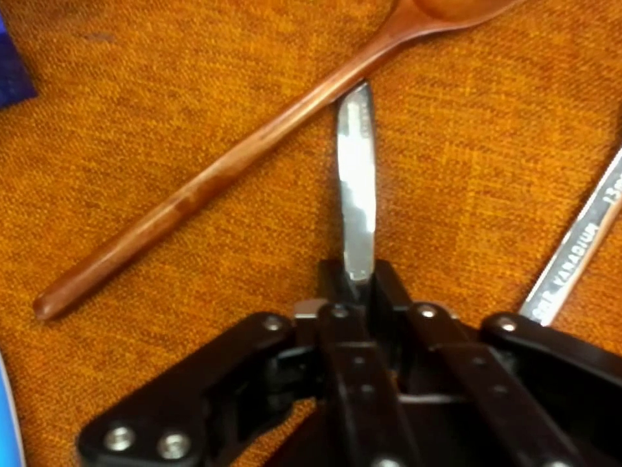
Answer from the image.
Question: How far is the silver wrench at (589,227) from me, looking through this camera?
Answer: Somewhere near 16.9 centimetres.

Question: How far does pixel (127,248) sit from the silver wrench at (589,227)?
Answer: The distance is about 15.8 centimetres.

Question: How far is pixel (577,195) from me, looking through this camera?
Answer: About 17.4 centimetres from the camera.

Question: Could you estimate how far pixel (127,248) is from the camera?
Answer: The depth is 16.1 centimetres.

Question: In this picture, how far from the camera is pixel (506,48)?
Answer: 17.8 centimetres from the camera.

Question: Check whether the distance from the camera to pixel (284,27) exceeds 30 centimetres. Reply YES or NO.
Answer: NO

